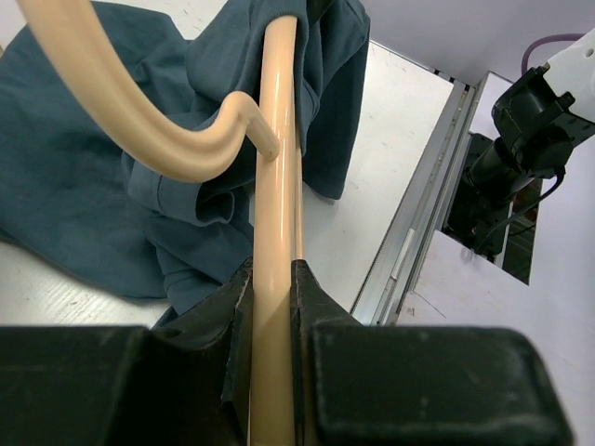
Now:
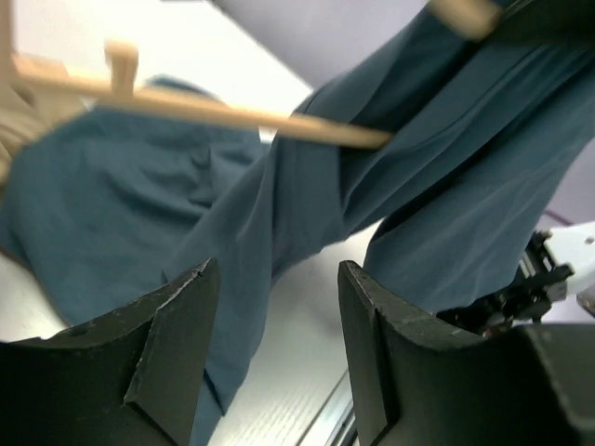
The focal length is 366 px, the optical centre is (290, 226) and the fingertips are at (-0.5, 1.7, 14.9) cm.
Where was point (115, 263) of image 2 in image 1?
[103, 214]
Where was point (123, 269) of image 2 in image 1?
[116, 216]
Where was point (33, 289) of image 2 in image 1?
[27, 261]
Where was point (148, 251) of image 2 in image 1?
[127, 190]
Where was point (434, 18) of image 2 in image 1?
out of view
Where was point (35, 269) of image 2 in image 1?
[22, 242]
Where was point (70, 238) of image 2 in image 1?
[47, 203]
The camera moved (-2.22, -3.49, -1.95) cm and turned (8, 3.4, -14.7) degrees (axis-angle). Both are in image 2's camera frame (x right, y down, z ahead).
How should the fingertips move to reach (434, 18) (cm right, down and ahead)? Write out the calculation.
In image 1: out of view, so can't triangulate
Estimated depth ≈ 15.8 cm
Right of the camera = (x - centre x) · depth / focal length = (434 - 290) · 15.8 / 366 = 6.2 cm
Down from the camera = (y - centre y) · depth / focal length = (18 - 226) · 15.8 / 366 = -9.0 cm
Offset = (right, down, depth) - fingertips = (6.2, -9.0, 15.8) - (-0.5, 1.7, 14.9) = (6.7, -10.7, 0.9) cm
Between the fingers? no
